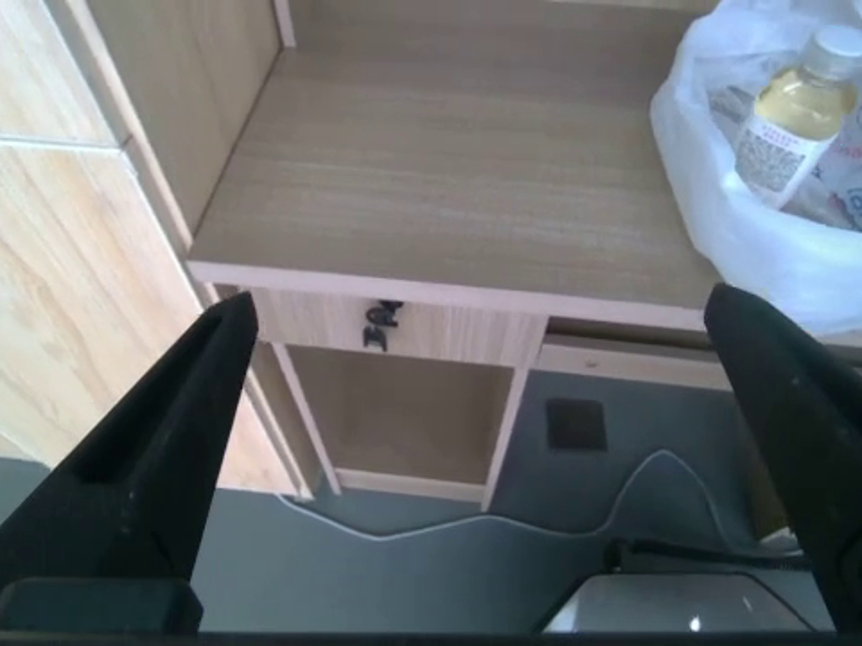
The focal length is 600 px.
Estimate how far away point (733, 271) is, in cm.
42.2
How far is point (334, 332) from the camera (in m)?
0.563
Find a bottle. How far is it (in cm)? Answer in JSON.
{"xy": [789, 131], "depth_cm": 39.7}
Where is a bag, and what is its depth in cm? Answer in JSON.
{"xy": [841, 275], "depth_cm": 37.5}
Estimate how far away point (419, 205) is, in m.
0.514
